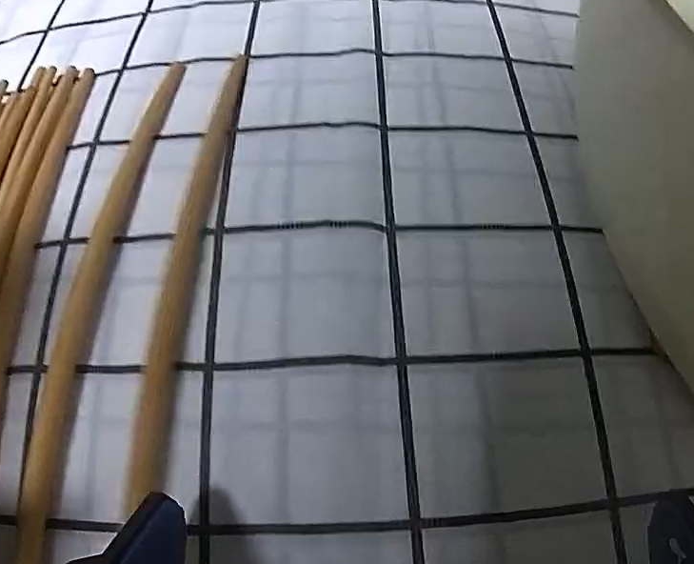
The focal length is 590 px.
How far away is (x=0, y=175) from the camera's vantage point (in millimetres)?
173

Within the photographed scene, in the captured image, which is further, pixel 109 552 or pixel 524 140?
pixel 524 140

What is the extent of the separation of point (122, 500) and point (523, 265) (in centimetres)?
11.9

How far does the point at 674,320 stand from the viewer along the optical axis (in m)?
0.120

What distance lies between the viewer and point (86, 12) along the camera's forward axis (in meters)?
0.224

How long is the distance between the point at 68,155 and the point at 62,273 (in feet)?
0.156

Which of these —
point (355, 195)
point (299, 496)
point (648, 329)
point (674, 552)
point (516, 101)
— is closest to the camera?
point (674, 552)

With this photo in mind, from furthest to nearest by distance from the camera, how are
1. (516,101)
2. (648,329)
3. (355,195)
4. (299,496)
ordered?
(516,101), (355,195), (648,329), (299,496)

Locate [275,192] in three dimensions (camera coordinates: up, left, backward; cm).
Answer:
(2.6, 2.1, -16.7)

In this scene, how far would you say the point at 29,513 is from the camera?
0.118 m

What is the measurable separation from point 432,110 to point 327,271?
0.234 feet

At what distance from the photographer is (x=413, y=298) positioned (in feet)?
0.491

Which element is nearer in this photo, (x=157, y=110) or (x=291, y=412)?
(x=291, y=412)

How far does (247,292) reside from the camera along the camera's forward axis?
151 millimetres

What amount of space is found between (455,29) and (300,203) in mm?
105

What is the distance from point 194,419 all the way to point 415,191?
0.088 metres

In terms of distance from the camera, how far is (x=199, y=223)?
0.530ft

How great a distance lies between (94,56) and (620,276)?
206 mm

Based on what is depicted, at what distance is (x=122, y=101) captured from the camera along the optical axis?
19.1cm

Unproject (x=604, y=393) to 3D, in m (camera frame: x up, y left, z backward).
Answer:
(-0.027, -0.064, -0.136)

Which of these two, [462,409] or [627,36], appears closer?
[627,36]

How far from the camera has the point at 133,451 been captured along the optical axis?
12.9cm

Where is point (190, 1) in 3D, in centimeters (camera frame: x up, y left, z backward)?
(11.9, 6.8, -22.3)
